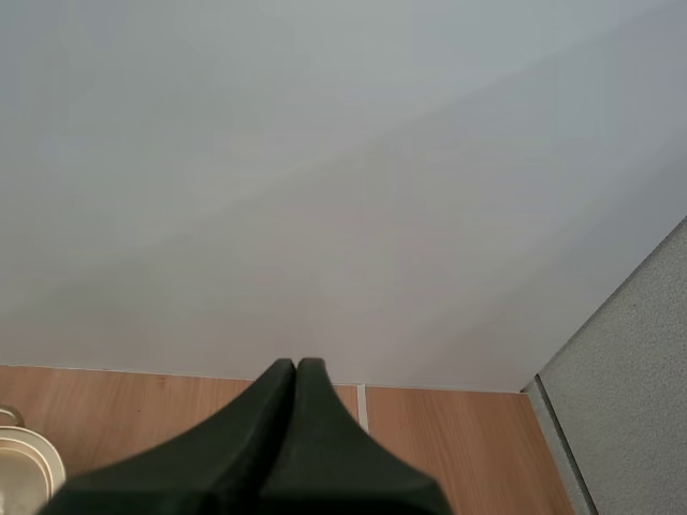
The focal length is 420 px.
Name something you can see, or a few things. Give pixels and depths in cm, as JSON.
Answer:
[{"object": "wooden bench", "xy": [139, 409], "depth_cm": 52.4}, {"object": "gold pot", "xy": [23, 471], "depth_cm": 39.4}]

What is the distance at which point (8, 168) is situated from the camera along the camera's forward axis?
332 mm

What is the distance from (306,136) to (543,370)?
0.505 metres

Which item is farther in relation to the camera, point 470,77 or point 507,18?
point 470,77

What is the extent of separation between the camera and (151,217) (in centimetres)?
37.5

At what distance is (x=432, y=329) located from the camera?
1.700 ft

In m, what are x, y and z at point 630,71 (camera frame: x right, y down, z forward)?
(0.209, -0.140, 0.303)

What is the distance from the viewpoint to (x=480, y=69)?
29.6cm

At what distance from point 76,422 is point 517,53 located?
60.0cm

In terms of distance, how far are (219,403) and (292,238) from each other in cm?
28.1

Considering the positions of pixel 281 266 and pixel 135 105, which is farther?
pixel 281 266

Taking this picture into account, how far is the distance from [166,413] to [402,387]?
0.324 m

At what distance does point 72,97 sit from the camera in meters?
0.294

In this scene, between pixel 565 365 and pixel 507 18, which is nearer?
pixel 507 18

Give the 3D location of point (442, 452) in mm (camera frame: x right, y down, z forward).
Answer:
(130, 256, 556)

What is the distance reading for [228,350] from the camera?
531mm

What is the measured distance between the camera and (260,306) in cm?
47.0

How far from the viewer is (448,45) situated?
28.3cm
